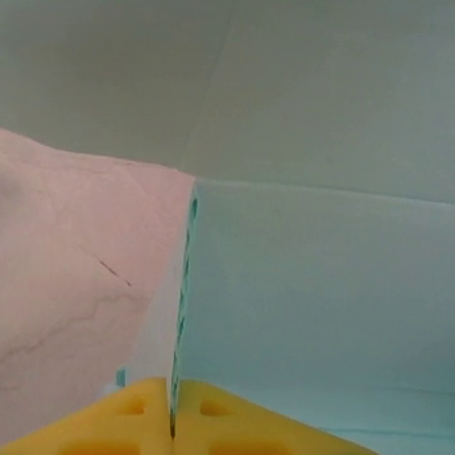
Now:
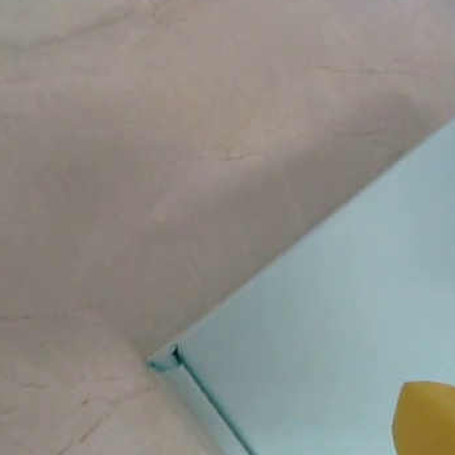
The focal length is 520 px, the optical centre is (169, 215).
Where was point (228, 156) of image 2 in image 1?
out of view
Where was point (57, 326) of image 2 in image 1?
out of view
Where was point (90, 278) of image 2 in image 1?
out of view
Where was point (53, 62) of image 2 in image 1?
out of view
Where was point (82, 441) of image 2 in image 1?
out of view
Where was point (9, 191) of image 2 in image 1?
out of view
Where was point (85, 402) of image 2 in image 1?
out of view
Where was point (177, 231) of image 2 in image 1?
out of view
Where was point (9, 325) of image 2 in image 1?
out of view
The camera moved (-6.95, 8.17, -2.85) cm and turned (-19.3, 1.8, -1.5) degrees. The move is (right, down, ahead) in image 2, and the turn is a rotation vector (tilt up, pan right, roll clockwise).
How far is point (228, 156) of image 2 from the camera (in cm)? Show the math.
Same point in image 1: out of view, so can't triangulate
Depth ≈ 21.5 cm
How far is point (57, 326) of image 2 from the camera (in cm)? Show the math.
Same point in image 1: out of view, so can't triangulate
Depth ≈ 18.4 cm
